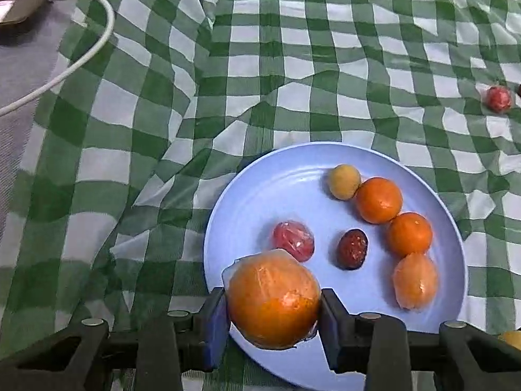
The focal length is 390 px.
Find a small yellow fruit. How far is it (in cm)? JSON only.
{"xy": [344, 180], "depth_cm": 31.0}
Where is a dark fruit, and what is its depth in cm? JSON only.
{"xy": [353, 246], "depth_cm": 28.2}
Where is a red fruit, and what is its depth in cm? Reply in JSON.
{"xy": [499, 99], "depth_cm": 39.5}
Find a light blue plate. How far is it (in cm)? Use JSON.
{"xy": [282, 187], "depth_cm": 31.5}
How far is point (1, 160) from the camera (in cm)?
17.3
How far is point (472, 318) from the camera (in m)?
0.282
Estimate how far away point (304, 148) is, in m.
0.318
